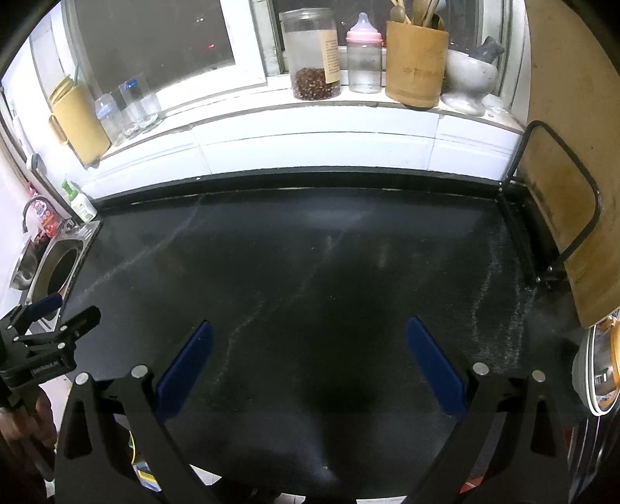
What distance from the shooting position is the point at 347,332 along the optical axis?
300 millimetres

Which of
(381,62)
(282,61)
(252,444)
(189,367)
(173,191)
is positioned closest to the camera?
(189,367)

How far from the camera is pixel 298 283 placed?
1.139 ft

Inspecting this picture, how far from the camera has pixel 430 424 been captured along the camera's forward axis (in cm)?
21.4

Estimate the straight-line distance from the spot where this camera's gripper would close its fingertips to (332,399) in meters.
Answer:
0.190

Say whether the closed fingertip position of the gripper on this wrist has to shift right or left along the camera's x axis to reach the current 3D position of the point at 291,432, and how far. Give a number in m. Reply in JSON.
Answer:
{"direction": "left", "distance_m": 0.026}

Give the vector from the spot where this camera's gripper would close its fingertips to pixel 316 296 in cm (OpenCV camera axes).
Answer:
(0.5, 2.4, 20.3)

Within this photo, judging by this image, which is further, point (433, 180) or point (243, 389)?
point (433, 180)

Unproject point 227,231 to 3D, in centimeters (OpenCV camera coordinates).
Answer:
(-15.5, -4.1, 42.0)

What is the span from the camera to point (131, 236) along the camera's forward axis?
0.455 m

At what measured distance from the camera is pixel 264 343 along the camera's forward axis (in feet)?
0.987

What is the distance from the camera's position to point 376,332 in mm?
294

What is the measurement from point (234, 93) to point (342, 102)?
0.232 m

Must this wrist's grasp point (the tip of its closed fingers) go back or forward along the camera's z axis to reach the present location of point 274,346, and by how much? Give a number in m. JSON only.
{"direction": "forward", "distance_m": 0.168}

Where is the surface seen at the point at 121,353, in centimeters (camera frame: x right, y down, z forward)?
(-34.3, 17.9, 29.8)

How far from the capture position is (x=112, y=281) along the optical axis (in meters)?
0.387

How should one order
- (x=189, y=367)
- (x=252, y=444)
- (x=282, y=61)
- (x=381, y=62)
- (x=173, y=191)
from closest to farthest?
(x=189, y=367), (x=252, y=444), (x=381, y=62), (x=282, y=61), (x=173, y=191)

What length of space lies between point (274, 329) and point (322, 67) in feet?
1.292

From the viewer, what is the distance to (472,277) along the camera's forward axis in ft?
1.040

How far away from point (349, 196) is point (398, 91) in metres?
0.215

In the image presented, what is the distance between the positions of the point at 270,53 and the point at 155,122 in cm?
30.0

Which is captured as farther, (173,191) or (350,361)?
(173,191)

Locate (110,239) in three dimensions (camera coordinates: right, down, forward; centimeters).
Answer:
(-53.6, -3.8, 46.6)

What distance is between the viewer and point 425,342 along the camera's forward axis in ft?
0.291

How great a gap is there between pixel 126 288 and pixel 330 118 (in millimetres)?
502

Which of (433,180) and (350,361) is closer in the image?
(350,361)

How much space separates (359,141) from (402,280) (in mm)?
244
